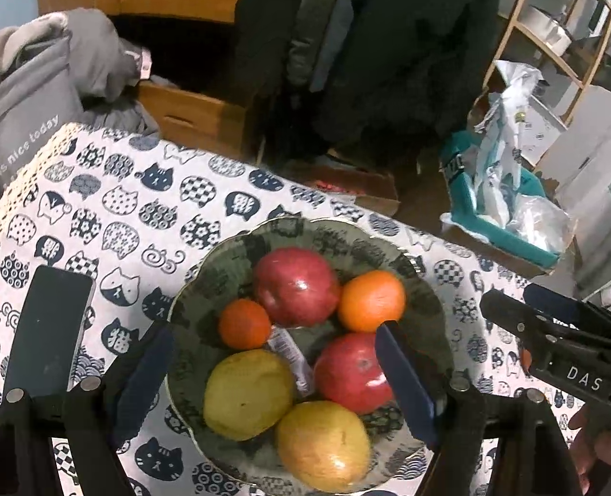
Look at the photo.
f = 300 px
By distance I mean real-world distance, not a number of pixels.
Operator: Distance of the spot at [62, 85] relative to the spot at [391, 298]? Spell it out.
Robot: four hundred ninety millimetres
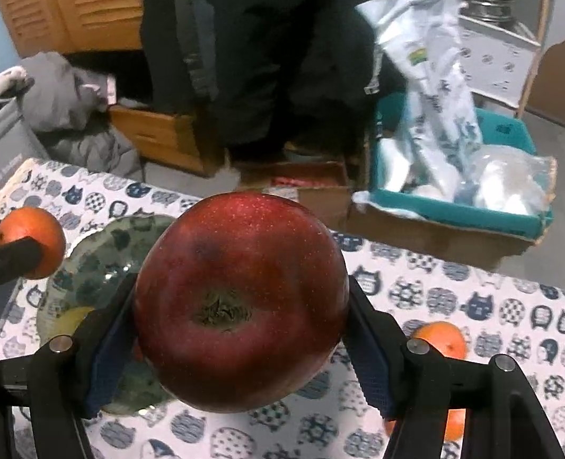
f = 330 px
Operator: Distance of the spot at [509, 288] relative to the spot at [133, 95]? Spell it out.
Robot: one thousand one hundred eighteen millimetres
